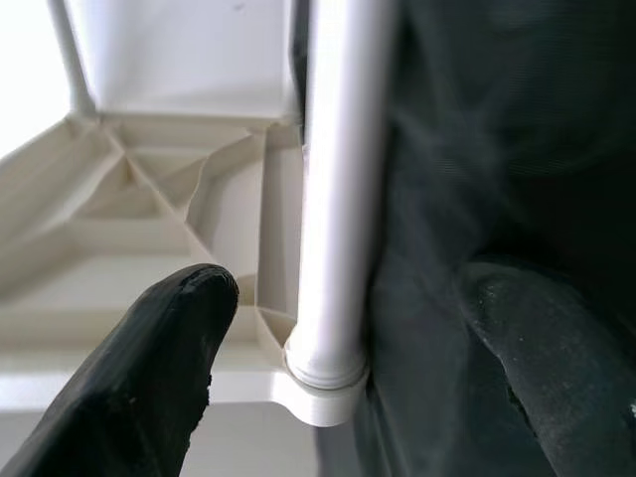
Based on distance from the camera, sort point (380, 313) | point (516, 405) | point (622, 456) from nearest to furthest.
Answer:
point (622, 456)
point (516, 405)
point (380, 313)

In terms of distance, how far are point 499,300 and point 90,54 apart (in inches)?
30.75

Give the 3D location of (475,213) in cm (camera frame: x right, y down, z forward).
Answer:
(3.7, -0.4, 9.2)

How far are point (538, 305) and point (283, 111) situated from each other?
68.4cm

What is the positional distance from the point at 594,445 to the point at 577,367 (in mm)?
11

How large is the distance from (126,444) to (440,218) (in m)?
0.08

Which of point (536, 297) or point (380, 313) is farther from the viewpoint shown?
point (380, 313)

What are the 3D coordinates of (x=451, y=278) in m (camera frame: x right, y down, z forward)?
(0.035, 0.012, 0.103)

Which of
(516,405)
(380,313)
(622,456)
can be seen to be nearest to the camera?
(622,456)

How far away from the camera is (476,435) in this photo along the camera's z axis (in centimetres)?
10.5

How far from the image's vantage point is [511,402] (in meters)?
0.09

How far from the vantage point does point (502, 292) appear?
8.2cm

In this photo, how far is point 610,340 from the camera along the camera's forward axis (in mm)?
60

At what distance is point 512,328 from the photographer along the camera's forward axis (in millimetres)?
80

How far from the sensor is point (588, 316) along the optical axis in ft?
0.21

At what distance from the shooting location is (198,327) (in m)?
0.08

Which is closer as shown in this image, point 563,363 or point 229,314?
point 563,363

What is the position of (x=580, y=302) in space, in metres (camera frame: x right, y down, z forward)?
(0.044, 0.012, 0.066)

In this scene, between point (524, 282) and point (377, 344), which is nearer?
point (524, 282)

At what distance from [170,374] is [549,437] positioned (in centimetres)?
6.6

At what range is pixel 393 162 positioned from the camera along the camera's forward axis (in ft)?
0.40

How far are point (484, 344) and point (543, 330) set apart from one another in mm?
21

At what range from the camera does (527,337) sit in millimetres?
76
